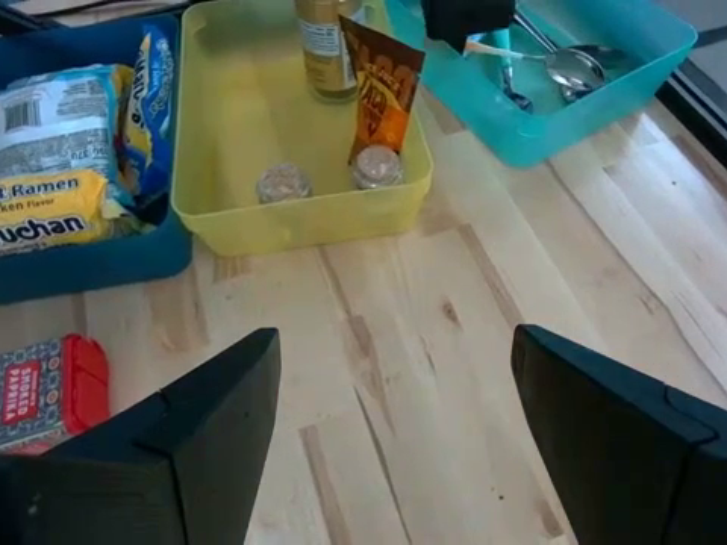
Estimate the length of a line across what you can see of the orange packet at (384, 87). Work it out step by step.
Actual size ~ 8.1 cm
Opposite edges: (381, 32), (389, 148)
Apparent size = sqrt((389 - 381)**2 + (148 - 32)**2) = 116 px
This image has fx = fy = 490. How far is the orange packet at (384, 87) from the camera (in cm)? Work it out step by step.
Distance from the camera = focal length * actual size / apparent size = 490 * 8.1 / 116 = 34.2 cm
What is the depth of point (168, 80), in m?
0.388
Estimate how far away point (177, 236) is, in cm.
35.7
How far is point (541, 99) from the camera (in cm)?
46.3
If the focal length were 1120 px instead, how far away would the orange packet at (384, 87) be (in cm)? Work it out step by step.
Distance from the camera = focal length * actual size / apparent size = 1120 * 8.1 / 116 = 78.2 cm
